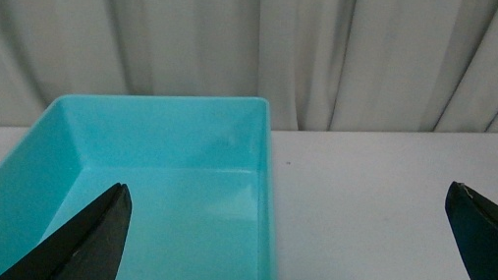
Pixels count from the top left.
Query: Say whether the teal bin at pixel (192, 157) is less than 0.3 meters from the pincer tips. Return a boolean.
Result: False
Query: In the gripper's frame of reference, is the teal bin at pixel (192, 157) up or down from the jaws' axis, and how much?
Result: 0.224 meters down
